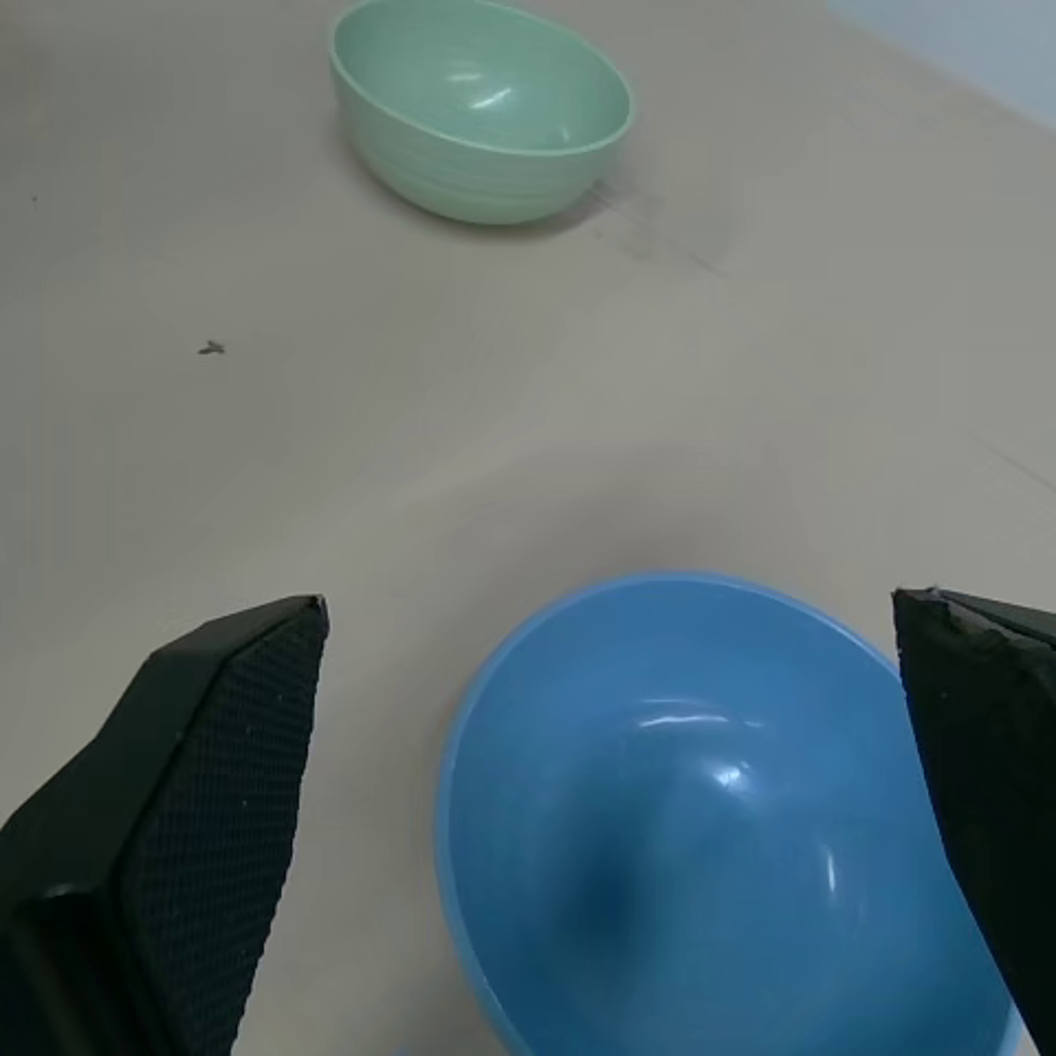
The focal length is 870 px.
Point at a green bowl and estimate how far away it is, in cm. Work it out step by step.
Position in the image: (480, 108)
Edge pixels: (342, 112), (632, 112)
Size in the image = 632 - 342 = 290 px
Actual size ≈ 12.2 cm
Distance from the camera = focal length * actual size / size in the image = 870 * 12.2 / 290 = 36.6 cm
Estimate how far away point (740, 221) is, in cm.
43.0
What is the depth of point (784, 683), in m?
0.230
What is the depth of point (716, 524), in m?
0.307
